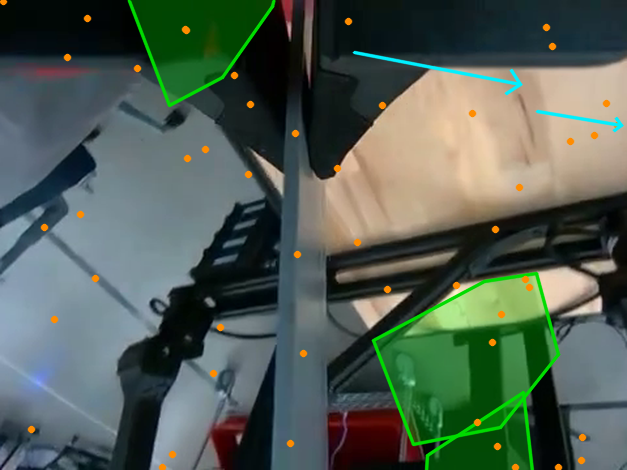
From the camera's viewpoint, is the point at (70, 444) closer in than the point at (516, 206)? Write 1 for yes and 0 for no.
0
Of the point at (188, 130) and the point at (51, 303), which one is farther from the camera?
point at (51, 303)
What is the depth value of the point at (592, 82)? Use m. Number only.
0.34
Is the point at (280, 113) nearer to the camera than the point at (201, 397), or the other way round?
point at (280, 113)
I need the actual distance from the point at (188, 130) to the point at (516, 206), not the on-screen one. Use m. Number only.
1.33
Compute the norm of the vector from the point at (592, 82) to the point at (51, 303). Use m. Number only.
2.95
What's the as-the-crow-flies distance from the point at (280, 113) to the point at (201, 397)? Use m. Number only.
3.08
